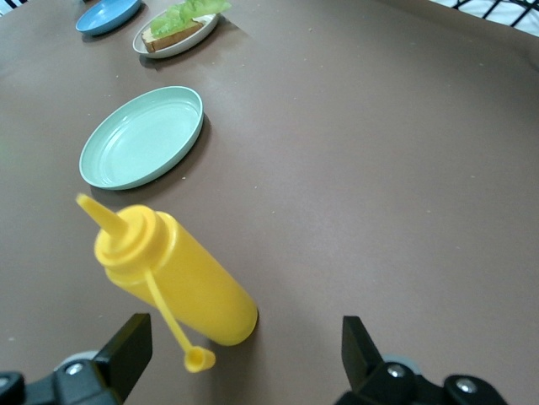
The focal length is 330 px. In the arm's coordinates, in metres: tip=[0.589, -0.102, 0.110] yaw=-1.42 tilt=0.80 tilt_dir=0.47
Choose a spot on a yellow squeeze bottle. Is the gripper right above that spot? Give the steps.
Yellow squeeze bottle: pixel (146, 253)
Spot straight below the gripper: (302, 362)
Error right in the image: about -0.044 m
Error up in the image: about 0.030 m
Image right, in the arm's axes = (cos(yaw), sin(yaw)) = (cos(-1.42), sin(-1.42)) = (0.150, -0.989)
Image up, in the arm's axes = (-sin(yaw), cos(yaw)) = (0.989, 0.150)
Move = error right * image right + error up * image up = -0.044 * (0.150, -0.989) + 0.030 * (0.989, 0.150) = (0.023, 0.048) m
Target = tip + move = (0.589, -0.102) + (0.023, 0.048) = (0.612, -0.054) m
Length of the move = sqrt(0.023^2 + 0.048^2) = 0.053 m
Lined up (within 0.02 m)? 0.053 >= 0.02, so no
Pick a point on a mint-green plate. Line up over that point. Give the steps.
Mint-green plate: pixel (143, 139)
Spot straight below the gripper: (302, 362)
Error right in the image: about -0.217 m
Error up in the image: about 0.315 m
Image right, in the arm's axes = (cos(yaw), sin(yaw)) = (cos(-1.42), sin(-1.42)) = (0.150, -0.989)
Image up, in the arm's axes = (-sin(yaw), cos(yaw)) = (0.989, 0.150)
Move = error right * image right + error up * image up = -0.217 * (0.150, -0.989) + 0.315 * (0.989, 0.150) = (0.279, 0.262) m
Target = tip + move = (0.589, -0.102) + (0.279, 0.262) = (0.868, 0.160) m
Length of the move = sqrt(0.279^2 + 0.262^2) = 0.383 m
Lined up to begin with (within 0.02 m)? 0.383 >= 0.02, so no
